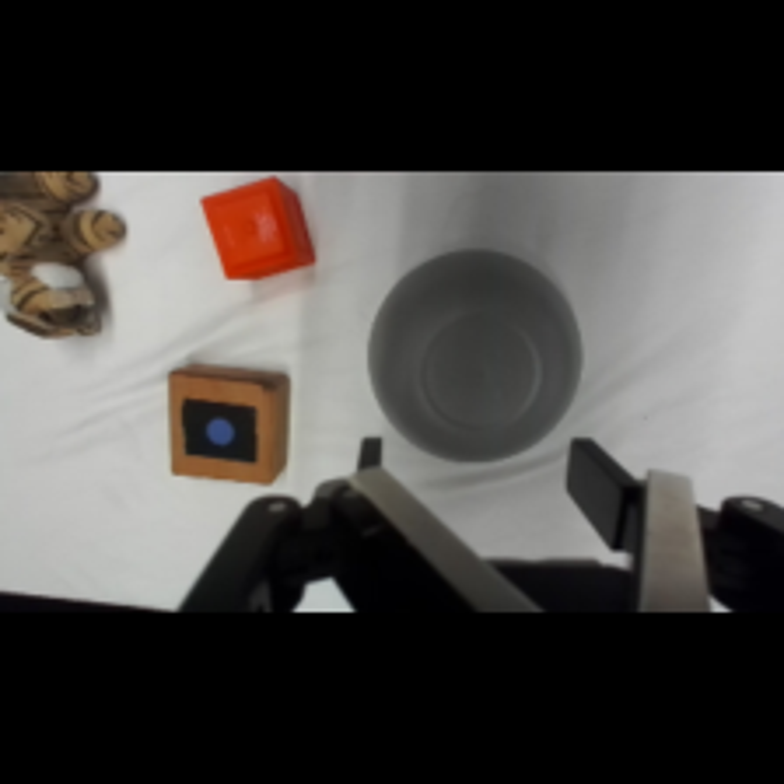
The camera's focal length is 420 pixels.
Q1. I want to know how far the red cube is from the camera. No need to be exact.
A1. ~30 centimetres

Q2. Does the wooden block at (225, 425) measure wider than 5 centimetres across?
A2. Yep

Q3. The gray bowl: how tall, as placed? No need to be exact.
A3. ~7 centimetres

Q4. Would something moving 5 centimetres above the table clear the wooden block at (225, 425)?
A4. Yep

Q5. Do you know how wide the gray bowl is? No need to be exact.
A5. ~15 centimetres

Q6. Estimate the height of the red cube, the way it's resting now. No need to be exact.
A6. ~5 centimetres

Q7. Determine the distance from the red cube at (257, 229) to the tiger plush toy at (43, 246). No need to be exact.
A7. ~17 centimetres

